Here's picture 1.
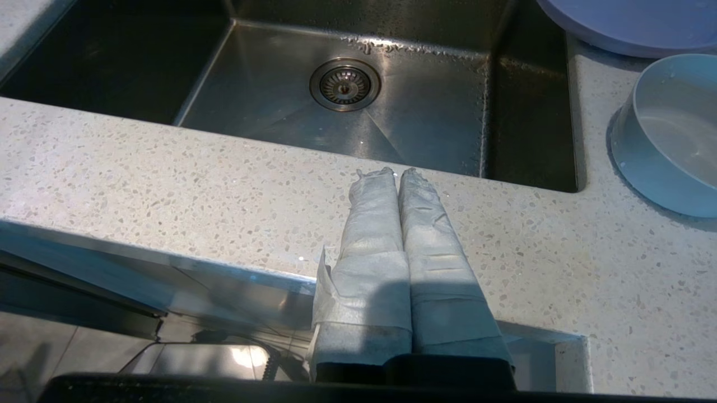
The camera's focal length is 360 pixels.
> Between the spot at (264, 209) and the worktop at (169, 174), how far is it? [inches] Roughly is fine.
3 in
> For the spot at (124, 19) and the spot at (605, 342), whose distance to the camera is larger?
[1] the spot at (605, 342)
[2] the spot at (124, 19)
[2]
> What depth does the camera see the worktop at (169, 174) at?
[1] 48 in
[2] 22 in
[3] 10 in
[3]
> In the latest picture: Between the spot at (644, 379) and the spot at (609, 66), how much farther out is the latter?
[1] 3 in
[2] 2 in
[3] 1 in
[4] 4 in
[4]
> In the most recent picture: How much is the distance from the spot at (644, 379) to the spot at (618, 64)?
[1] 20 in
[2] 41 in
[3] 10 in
[3]
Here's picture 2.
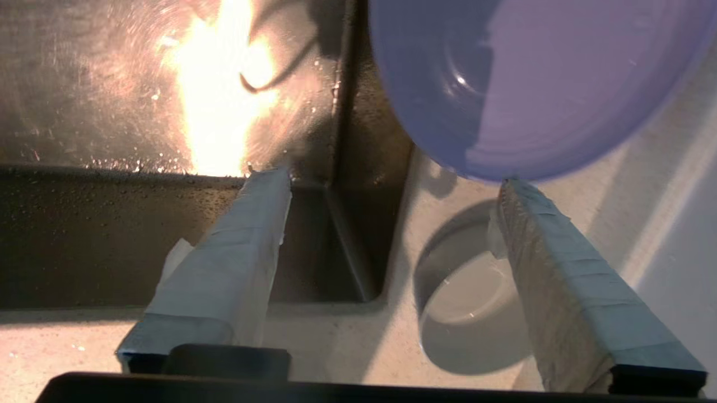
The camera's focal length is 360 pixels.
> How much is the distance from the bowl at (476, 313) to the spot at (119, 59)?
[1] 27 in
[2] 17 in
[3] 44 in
[2]
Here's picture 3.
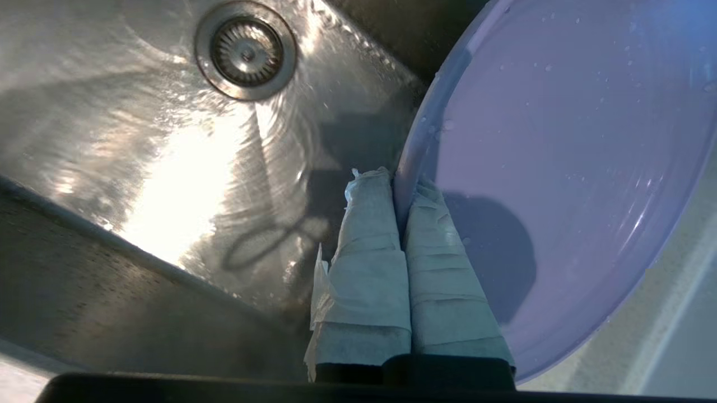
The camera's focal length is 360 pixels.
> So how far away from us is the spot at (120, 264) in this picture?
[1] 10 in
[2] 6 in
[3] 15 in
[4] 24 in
[3]
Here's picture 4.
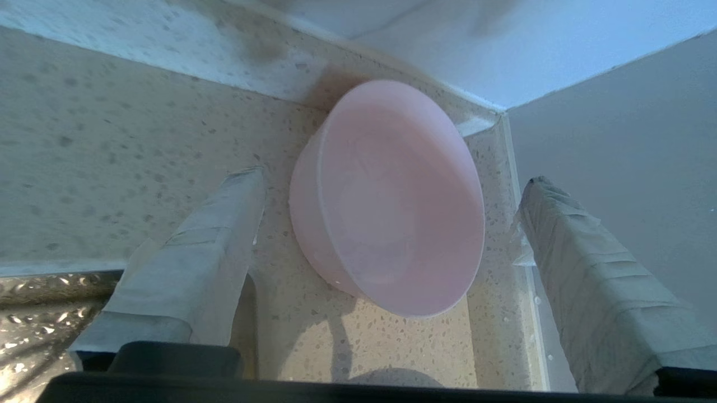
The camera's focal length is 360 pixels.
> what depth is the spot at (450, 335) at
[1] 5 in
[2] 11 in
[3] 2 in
[2]
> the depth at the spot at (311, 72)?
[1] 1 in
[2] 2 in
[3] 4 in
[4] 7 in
[4]
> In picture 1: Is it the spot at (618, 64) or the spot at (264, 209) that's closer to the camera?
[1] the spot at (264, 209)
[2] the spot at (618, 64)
[1]
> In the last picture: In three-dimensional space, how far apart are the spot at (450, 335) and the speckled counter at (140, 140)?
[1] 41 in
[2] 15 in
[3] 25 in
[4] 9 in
[4]
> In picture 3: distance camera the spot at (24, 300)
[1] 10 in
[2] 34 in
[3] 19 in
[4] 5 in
[1]
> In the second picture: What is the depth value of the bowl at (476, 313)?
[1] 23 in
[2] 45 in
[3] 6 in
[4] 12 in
[4]
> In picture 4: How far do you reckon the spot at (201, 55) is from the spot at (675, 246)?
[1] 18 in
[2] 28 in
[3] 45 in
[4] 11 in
[4]
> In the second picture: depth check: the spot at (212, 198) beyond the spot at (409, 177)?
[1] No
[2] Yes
[2]
